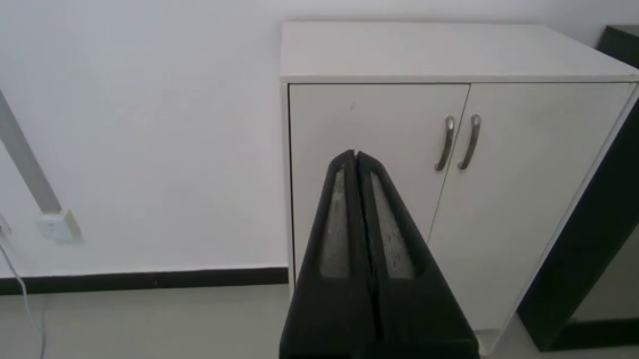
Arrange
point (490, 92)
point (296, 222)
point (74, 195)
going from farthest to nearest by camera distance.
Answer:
1. point (74, 195)
2. point (296, 222)
3. point (490, 92)

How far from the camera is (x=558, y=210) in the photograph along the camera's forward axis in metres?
0.68

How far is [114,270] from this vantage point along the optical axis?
1.09 m

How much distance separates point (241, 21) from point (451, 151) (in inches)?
18.01

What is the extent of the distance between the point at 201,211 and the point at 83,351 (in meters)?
0.50

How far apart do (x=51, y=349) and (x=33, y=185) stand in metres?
0.47

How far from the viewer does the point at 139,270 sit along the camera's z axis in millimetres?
1102

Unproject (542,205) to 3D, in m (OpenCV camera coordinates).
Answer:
(0.404, 0.048, 0.670)

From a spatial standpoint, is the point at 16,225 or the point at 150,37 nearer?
the point at 150,37

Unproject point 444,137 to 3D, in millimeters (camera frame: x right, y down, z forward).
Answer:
(188, -63, 562)

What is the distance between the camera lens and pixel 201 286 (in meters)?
1.14

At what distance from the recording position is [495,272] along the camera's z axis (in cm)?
77.9

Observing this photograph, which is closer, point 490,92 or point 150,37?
point 490,92

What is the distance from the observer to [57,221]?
0.94m

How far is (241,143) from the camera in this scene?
871 millimetres

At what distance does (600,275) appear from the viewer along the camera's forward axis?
80.0cm

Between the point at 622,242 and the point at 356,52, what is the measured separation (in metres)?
0.67

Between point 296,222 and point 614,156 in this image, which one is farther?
point 614,156

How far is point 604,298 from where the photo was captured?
2.849 feet

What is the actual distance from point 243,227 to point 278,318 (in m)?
0.29

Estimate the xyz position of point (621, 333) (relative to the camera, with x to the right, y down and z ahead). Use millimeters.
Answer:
(896, 458, 1093)

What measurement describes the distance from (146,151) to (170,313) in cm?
51.0

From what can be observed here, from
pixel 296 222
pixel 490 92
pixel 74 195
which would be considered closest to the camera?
pixel 490 92
